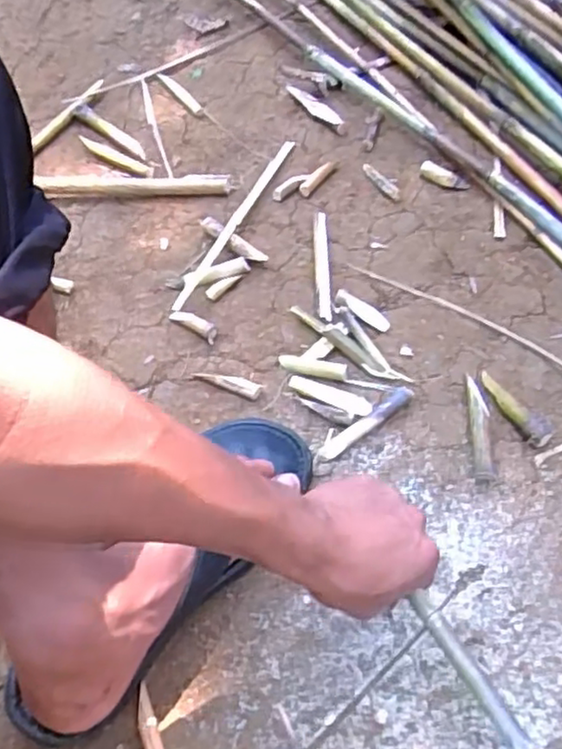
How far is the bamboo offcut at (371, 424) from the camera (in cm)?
59.7
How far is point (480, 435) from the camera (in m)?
0.581
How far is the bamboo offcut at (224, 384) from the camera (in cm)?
63.0
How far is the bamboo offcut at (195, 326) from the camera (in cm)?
67.0
